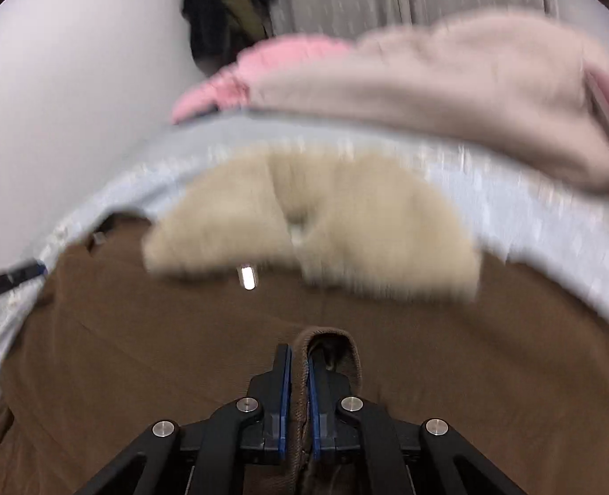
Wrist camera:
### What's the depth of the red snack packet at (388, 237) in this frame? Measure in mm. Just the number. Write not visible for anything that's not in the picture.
not visible

